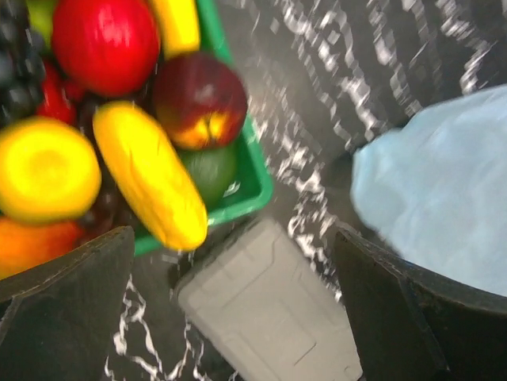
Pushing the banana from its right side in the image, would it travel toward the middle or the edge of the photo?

The edge.

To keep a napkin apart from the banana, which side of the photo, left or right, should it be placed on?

Right.

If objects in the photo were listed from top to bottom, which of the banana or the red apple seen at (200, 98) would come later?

The red apple.

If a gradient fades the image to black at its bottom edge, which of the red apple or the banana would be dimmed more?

The red apple.

